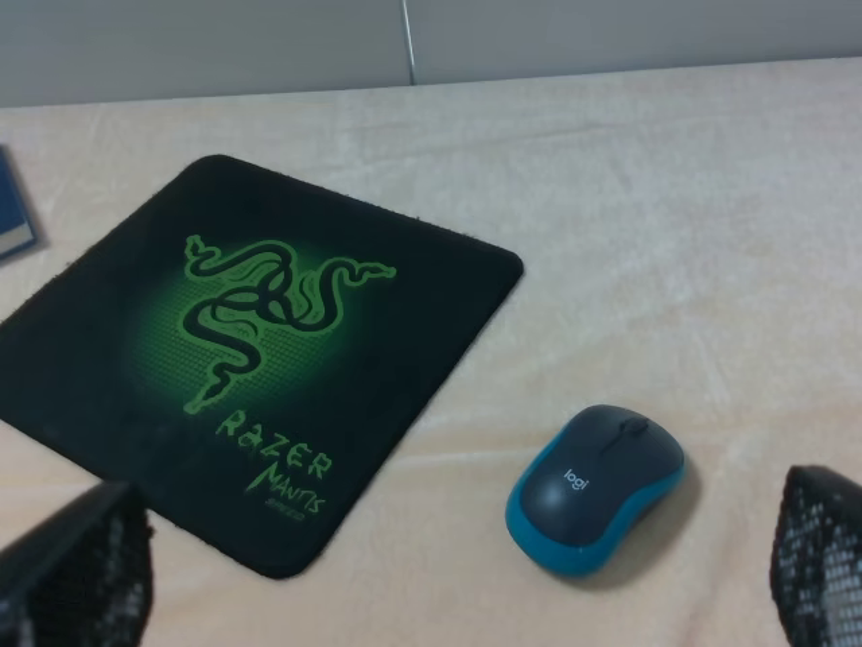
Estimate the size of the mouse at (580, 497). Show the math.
Physical size ~ 9.0 cm
Edge pixels: (528, 554), (652, 421)
Size in the image = sqrt((652 - 528)**2 + (554 - 421)**2) = 182 px
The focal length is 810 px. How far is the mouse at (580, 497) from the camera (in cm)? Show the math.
Distance from the camera = focal length * physical size / size in the image = 810 * 9.0 / 182 = 40.1 cm
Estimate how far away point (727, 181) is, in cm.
55.8
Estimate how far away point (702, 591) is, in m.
0.369
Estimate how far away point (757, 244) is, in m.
0.514
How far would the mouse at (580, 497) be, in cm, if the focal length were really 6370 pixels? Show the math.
Distance from the camera = focal length * physical size / size in the image = 6370 * 9.0 / 182 = 315.0 cm
